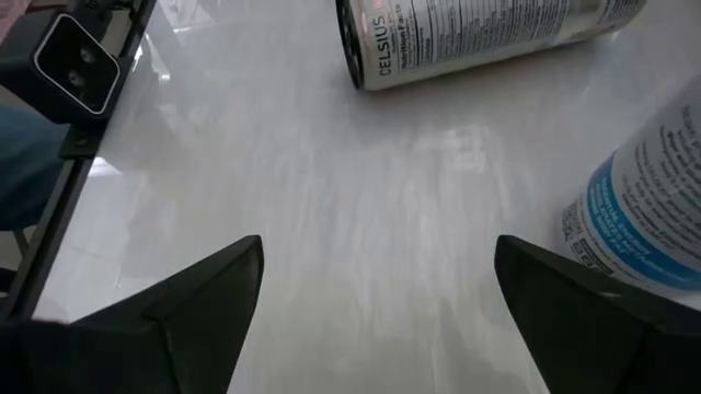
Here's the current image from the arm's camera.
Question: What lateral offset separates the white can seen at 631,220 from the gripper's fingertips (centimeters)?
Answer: 8.3 cm to the right or so.

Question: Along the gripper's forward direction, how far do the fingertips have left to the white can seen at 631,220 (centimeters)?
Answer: Roughly 1.1 cm ahead of the tips.

